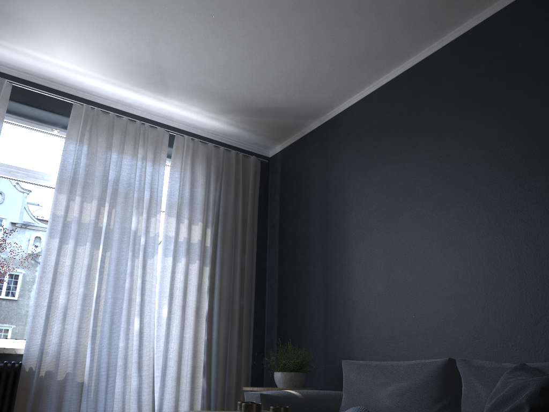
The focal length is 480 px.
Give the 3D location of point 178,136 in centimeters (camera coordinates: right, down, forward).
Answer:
(-88, -71, 436)

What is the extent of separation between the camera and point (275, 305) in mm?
4514

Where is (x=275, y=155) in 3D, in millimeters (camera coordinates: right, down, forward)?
(9, -623, 5087)

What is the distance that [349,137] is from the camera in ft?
13.4

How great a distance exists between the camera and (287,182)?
478 centimetres

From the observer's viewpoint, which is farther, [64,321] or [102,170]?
[102,170]

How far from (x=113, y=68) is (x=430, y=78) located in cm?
246

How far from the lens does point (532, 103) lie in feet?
9.03

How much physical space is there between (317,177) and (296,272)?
0.89 metres

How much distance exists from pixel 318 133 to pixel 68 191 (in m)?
2.25

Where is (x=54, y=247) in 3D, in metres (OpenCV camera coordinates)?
(-1.62, 0.25, 3.52)

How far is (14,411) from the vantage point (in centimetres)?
313

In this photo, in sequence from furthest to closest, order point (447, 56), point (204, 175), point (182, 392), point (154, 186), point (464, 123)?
1. point (204, 175)
2. point (154, 186)
3. point (182, 392)
4. point (447, 56)
5. point (464, 123)

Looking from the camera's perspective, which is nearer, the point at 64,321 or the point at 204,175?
the point at 64,321

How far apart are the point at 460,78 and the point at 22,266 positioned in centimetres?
339

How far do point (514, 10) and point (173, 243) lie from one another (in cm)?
302

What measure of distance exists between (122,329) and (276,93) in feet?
7.56

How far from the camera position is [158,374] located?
3.71m

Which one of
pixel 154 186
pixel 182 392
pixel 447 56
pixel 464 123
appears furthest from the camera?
pixel 154 186

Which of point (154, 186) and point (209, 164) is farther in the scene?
point (209, 164)

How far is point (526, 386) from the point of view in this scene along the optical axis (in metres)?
1.80

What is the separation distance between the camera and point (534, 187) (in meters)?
2.64

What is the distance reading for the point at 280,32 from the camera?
3387 millimetres
